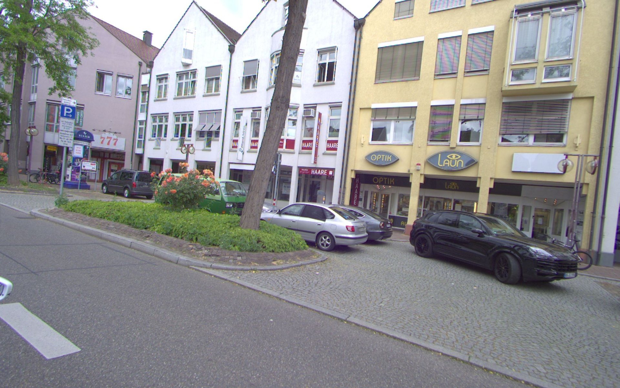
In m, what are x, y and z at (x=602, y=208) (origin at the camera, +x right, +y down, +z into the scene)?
(11.81, 0.20, 12.93)

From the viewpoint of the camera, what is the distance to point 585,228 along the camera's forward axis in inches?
519

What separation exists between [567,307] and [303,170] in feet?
50.7

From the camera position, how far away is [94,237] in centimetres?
778

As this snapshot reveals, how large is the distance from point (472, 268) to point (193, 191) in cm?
882

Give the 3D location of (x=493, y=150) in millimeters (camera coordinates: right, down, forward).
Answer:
(8580, -2377, 14977)

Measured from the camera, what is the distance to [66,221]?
352 inches

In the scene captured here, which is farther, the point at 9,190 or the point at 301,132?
the point at 301,132

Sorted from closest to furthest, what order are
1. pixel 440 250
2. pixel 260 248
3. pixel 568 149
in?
1. pixel 260 248
2. pixel 440 250
3. pixel 568 149

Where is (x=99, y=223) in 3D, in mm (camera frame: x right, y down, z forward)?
(-5648, 540, 8501)

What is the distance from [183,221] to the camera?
309 inches

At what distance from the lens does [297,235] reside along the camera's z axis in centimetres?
882

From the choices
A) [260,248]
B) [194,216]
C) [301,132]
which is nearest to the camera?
[260,248]

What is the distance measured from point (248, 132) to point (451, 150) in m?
13.8

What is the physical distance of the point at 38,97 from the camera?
30600 mm

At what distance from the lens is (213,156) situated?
81.2ft

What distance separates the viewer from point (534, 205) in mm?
16444

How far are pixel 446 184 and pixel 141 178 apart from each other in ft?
64.1

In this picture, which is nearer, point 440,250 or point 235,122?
point 440,250

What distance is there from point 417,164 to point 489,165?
334 cm

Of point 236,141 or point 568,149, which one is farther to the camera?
point 236,141

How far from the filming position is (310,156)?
66.4ft

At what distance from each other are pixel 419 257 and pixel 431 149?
7.72 metres
